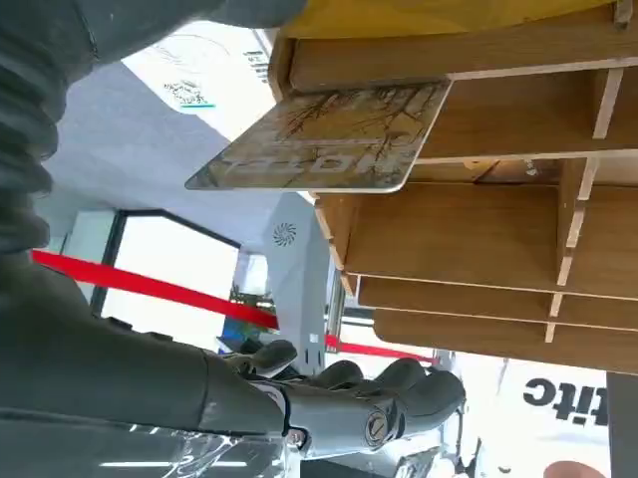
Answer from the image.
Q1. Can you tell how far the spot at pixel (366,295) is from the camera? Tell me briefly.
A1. 23.5 cm, roughly.

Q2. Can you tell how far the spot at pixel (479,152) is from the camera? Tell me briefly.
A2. 14.1 cm, roughly.

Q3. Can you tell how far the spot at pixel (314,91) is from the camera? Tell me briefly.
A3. 14.5 cm, roughly.

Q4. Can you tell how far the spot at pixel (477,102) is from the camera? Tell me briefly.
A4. 14.8 cm, roughly.

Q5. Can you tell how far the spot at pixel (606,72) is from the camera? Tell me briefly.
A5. 11.6 cm, roughly.

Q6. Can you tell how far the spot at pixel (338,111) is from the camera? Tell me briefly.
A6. 13.1 cm, roughly.

